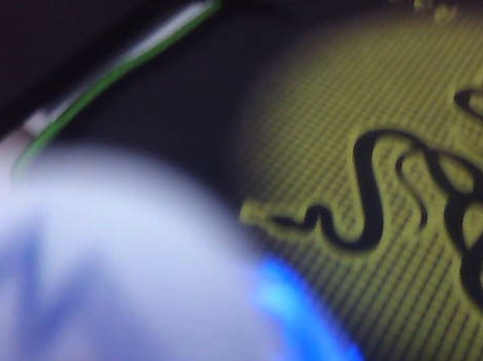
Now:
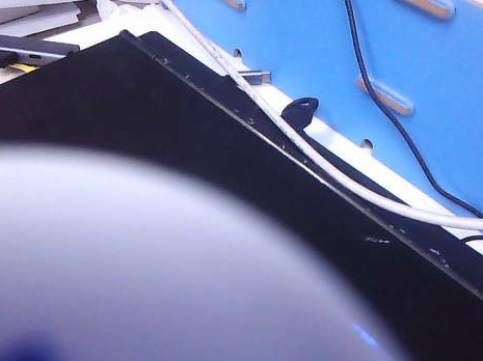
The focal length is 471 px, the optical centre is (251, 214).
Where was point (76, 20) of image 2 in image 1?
out of view
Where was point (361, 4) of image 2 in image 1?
out of view
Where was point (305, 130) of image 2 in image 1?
out of view
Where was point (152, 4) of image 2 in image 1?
out of view
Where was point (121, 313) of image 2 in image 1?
out of view
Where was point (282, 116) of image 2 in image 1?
out of view
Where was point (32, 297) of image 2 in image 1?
out of view
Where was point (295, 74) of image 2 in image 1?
out of view
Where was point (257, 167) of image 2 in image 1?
out of view
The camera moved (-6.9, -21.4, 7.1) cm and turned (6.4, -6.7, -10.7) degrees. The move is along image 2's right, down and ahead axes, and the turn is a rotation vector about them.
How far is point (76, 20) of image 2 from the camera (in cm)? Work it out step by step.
In image 1: out of view, so can't triangulate
Depth ≈ 42.9 cm
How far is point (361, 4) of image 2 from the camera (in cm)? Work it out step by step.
In image 1: out of view, so can't triangulate
Depth ≈ 27.5 cm
